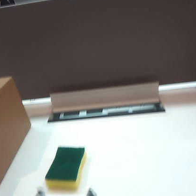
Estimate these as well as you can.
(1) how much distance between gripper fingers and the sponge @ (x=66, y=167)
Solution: I estimate 39.1 centimetres.
